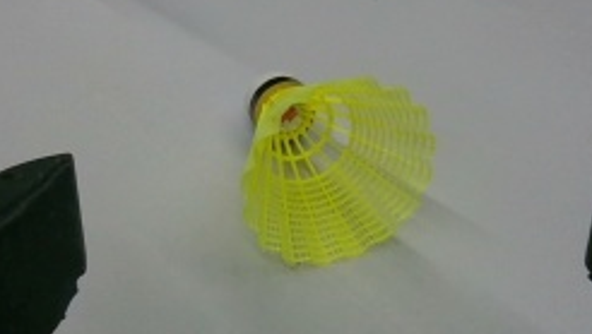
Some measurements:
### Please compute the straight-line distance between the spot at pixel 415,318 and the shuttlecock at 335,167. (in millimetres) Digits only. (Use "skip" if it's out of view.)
62

